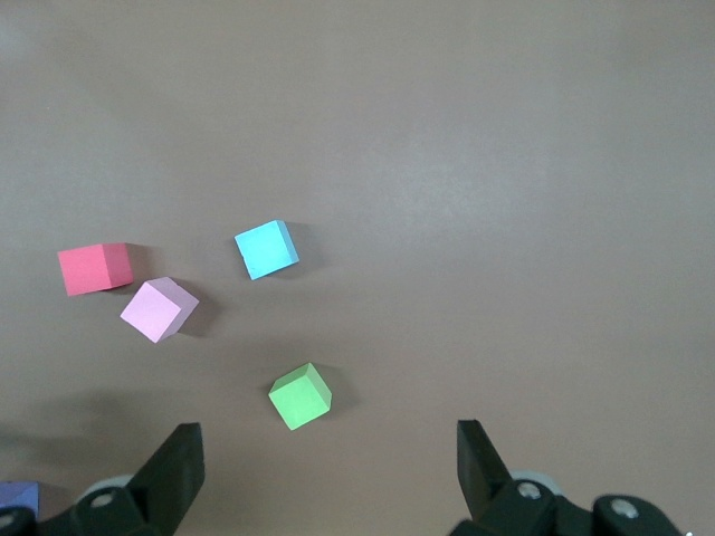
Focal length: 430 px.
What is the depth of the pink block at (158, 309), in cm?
55.4
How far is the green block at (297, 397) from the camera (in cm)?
57.9
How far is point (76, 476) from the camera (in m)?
0.649
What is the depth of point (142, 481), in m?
0.114
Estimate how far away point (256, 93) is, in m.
0.598
